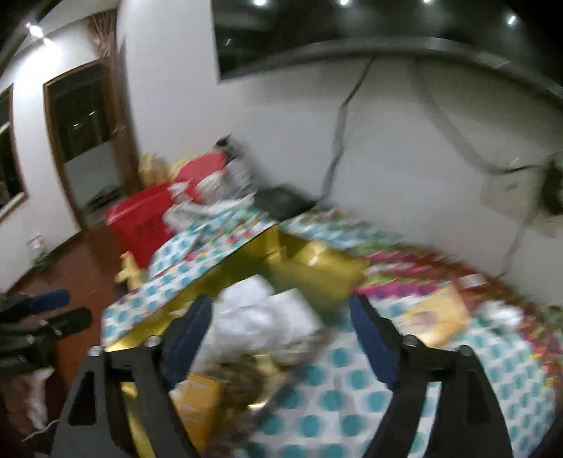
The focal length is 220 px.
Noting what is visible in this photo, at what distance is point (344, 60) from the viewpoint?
0.880 ft

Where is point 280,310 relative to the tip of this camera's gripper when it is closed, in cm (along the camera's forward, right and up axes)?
(6.7, -0.2, -3.0)

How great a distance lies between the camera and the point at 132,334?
182 millimetres

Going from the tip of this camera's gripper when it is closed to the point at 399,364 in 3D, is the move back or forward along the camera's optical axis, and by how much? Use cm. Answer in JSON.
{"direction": "back", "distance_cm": 7.2}

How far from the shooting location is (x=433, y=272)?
0.280 meters

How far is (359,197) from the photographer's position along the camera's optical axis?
1.312ft

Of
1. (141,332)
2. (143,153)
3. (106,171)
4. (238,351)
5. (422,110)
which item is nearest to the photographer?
(238,351)

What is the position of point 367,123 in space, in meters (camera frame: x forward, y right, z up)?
(0.312, 0.148, 0.199)

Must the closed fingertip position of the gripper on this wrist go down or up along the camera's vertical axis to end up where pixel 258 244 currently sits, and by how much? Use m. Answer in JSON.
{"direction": "up", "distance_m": 0.030}

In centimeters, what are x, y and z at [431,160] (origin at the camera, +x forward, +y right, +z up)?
(26.5, 23.8, 12.4)

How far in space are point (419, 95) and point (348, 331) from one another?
34.9 cm

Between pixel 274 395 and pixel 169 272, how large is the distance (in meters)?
0.284

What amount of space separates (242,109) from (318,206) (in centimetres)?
33.1

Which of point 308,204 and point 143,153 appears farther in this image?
point 143,153

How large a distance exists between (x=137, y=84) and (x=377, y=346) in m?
1.810

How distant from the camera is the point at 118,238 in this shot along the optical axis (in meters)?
0.375

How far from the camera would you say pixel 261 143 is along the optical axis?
511mm

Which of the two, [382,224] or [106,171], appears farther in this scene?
[106,171]

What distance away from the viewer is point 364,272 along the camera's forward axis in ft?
0.776

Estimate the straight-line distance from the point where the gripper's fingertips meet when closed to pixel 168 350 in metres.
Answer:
0.076

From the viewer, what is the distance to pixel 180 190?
46.7cm

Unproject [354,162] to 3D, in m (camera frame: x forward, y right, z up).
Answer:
(0.371, 0.137, 0.144)

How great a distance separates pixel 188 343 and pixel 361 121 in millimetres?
389

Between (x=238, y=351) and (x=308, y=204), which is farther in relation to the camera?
(x=308, y=204)

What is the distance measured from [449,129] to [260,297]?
1.147 ft

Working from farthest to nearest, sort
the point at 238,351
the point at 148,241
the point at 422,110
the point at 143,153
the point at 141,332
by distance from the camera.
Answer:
1. the point at 143,153
2. the point at 148,241
3. the point at 422,110
4. the point at 141,332
5. the point at 238,351

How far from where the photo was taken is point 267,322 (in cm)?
19.1
